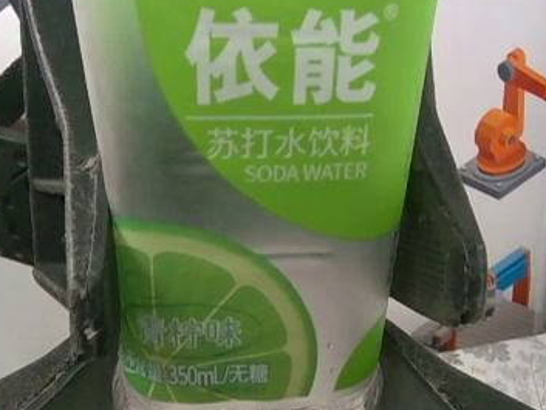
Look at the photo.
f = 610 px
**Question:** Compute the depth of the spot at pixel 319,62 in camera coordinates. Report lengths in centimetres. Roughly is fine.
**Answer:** 9 cm, roughly.

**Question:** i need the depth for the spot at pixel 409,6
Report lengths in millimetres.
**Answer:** Maybe 93 mm.

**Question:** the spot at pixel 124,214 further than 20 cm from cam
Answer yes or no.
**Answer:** No

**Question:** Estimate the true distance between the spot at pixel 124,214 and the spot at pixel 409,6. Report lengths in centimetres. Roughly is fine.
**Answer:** That's roughly 6 cm.

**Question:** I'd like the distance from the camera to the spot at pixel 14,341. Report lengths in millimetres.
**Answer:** Around 737 mm.

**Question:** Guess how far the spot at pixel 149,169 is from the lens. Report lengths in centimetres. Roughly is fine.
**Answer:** About 10 cm.

